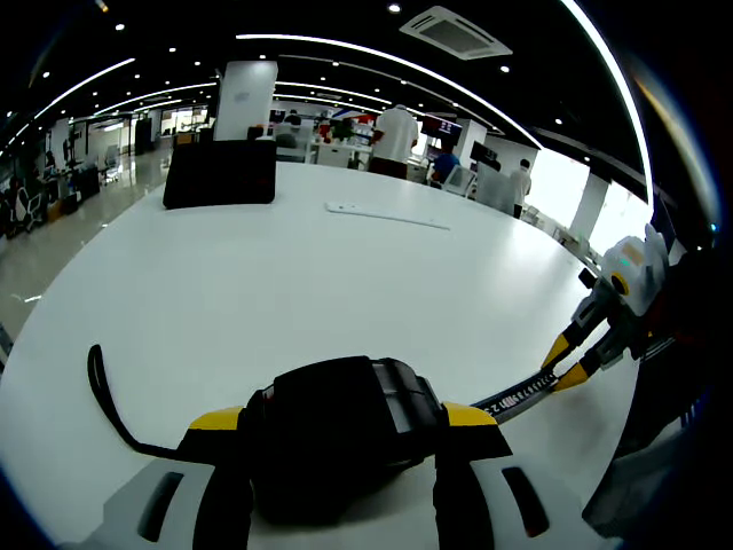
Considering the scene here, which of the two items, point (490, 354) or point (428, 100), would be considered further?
point (428, 100)

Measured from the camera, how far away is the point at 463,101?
4120 millimetres

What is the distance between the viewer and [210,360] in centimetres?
15.3

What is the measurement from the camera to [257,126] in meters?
3.71

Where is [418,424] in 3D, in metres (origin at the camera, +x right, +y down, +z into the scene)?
(0.021, 0.044, 0.069)

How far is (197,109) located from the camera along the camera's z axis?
3.48 meters

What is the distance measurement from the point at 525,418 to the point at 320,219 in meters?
0.39

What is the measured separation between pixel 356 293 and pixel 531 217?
596.9cm

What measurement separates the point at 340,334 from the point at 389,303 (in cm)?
7.1

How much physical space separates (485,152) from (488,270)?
4.89 m

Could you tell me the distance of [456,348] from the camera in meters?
0.21

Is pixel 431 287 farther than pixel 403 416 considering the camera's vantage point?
Yes

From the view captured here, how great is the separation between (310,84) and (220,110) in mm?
2681

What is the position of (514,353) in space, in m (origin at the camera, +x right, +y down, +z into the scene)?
(0.179, 0.071, 0.222)

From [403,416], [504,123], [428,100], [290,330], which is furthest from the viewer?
[428,100]

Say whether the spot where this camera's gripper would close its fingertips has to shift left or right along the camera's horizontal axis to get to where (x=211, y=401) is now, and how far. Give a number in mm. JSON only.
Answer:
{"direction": "left", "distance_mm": 98}

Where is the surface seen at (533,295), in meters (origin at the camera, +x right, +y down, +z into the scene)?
(0.319, 0.010, 0.349)

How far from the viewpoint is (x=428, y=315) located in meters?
0.24

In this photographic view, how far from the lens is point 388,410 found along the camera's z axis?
0.226 ft

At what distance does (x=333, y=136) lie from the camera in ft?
12.04

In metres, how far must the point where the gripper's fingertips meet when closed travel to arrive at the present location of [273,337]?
0.10

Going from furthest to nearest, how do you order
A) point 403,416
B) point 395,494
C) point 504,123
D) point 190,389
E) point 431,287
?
point 504,123, point 431,287, point 190,389, point 395,494, point 403,416

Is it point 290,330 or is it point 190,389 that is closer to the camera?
point 190,389

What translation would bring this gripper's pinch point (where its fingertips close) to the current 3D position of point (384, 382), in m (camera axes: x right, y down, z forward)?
(0.007, -0.027, -0.038)

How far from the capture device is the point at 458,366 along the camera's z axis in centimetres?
19.8

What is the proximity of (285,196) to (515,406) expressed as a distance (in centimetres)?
50.2

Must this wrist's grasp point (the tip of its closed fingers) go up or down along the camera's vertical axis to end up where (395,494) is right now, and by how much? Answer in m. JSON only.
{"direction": "down", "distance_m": 0.064}
